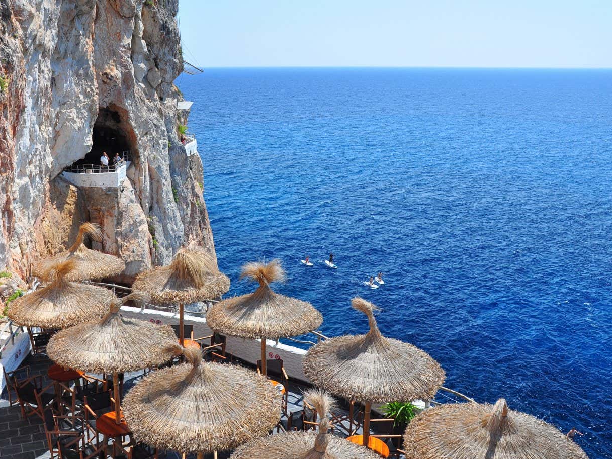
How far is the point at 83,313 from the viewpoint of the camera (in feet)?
44.9

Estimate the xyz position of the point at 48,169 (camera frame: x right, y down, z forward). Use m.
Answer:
(-11.37, -2.67, 25.45)

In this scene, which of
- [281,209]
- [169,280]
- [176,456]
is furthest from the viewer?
[281,209]

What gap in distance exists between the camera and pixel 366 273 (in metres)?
45.7

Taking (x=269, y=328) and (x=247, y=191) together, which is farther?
(x=247, y=191)

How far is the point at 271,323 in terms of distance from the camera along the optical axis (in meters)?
13.3

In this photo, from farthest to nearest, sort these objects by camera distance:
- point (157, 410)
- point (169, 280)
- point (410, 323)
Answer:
point (410, 323)
point (169, 280)
point (157, 410)

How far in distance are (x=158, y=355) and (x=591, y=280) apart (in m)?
40.5

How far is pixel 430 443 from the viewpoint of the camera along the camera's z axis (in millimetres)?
9275

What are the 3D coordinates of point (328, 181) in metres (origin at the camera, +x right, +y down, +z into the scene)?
(2.97, -6.28, 76.09)

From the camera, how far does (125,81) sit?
30500 mm

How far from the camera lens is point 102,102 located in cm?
2974

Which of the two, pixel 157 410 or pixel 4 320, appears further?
pixel 4 320

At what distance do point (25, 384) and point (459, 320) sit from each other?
1181 inches

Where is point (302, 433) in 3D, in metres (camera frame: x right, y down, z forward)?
(-0.05, 3.29, 9.32)

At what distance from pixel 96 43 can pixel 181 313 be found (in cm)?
1911

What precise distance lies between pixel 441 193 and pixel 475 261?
23.1m

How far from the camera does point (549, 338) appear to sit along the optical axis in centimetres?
3572

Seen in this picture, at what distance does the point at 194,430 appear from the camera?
9337 millimetres

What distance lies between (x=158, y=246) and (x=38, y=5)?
50.9 ft

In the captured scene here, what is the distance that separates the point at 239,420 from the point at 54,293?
6.62 metres

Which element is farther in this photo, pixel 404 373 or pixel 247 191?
pixel 247 191

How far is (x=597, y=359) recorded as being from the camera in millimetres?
33516
